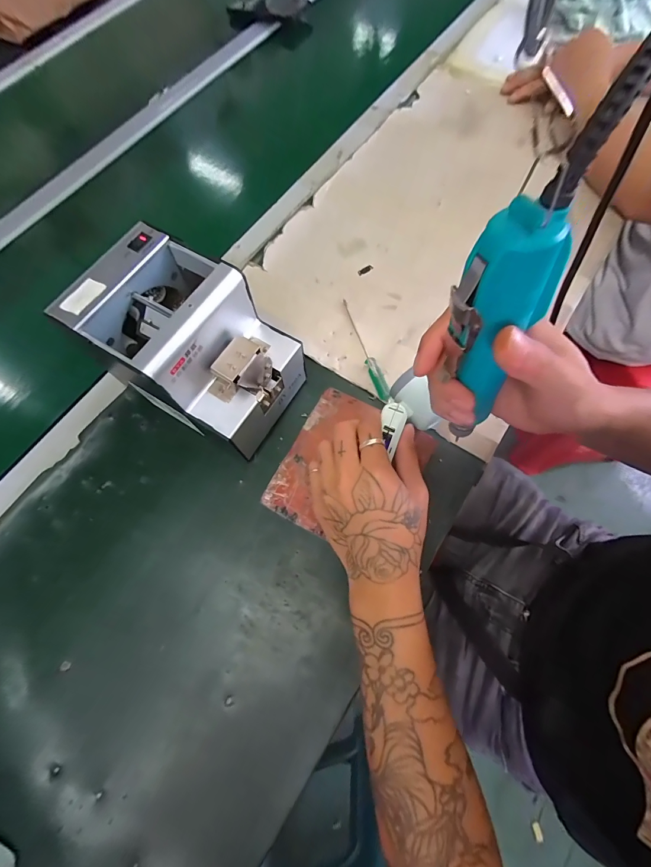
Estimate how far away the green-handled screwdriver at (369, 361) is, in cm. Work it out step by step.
Edge pixels: (344, 299), (385, 403)
Actual size parallel to the image plane ≈ 14.0 cm
Apparent size = sqrt((385 - 344)^2 + (403 - 299)^2) = 112 px
Focal length ≈ 350 px
Depth = focal length * actual size / apparent size = 350 * 14.0 / 112 = 43.8 cm
